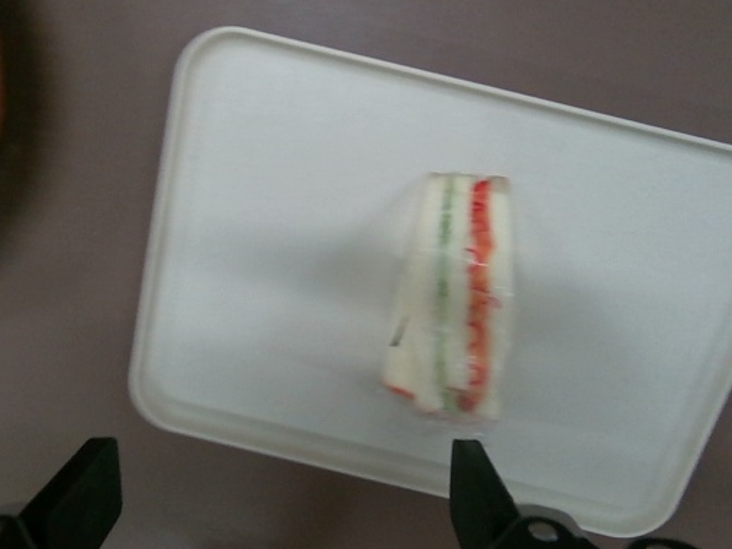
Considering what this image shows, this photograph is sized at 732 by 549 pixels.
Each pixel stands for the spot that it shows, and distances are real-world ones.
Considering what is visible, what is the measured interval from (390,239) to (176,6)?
19.0cm

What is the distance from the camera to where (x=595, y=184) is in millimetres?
346

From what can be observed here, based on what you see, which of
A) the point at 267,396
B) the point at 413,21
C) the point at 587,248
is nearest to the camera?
the point at 413,21

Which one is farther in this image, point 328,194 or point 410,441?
point 410,441

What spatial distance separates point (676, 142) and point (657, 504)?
0.245m

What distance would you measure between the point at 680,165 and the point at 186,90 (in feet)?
0.979

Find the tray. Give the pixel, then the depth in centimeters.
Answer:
(271,202), 35.1 centimeters

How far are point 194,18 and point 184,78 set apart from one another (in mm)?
36

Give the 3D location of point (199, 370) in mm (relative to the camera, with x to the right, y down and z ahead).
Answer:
(-115, 66, 382)

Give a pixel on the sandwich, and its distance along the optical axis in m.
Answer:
(451, 294), 0.306 m

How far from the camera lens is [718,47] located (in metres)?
0.327

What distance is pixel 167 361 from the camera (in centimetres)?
38.0

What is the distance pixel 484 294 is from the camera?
303 mm

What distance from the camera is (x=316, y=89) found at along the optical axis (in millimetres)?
333

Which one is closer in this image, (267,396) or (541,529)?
(541,529)

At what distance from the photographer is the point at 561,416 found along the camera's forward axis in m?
0.385

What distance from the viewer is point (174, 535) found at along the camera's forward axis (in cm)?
41.7

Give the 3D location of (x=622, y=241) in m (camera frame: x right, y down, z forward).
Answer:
(0.157, -0.021, 0.354)

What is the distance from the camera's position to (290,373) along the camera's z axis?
381 mm
